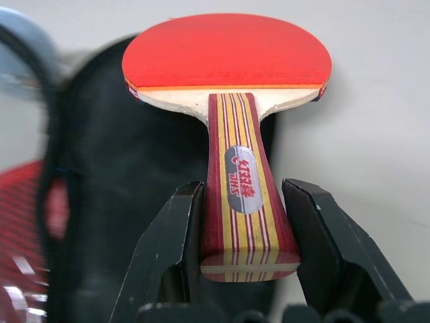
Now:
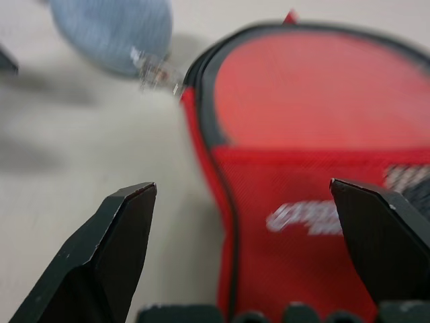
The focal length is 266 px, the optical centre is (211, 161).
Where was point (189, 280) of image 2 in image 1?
out of view
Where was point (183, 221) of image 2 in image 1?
out of view
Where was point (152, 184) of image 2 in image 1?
on the gripper
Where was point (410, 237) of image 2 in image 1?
on the gripper
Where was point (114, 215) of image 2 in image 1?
on the gripper
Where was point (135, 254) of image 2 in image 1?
on the gripper
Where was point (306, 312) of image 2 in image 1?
on the gripper
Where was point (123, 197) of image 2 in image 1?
on the gripper
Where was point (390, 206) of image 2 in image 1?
on the gripper
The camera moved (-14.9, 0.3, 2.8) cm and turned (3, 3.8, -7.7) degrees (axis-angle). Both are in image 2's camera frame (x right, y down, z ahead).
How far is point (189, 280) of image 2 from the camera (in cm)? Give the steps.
In image 1: out of view, so can't triangulate
Depth ≈ 11.3 cm
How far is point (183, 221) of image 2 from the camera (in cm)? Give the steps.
In image 1: out of view, so can't triangulate
Depth ≈ 13.2 cm
